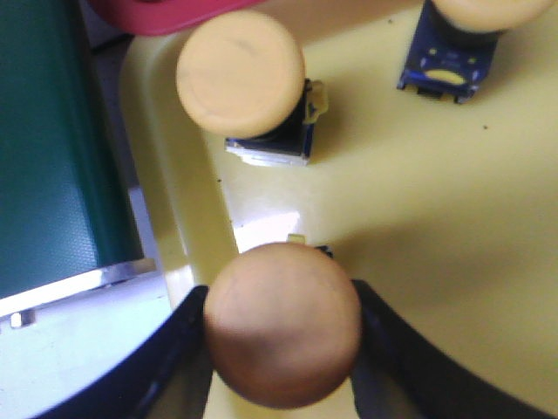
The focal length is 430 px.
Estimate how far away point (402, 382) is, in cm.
7.0
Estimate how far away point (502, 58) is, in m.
0.187
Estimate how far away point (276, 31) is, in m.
0.124
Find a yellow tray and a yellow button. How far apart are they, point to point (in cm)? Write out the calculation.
Yellow tray: pixel (431, 195), depth ≈ 18.3 cm
Yellow button: pixel (241, 63), depth ≈ 12.3 cm
Difference in the image plane ≈ 8.5 cm
Depth difference = 18.3 − 12.3 = 6.0 cm
Distance = √(difference in the image plane² + depth difference²) = √(8.5² + 6.0²) = 10.4 cm
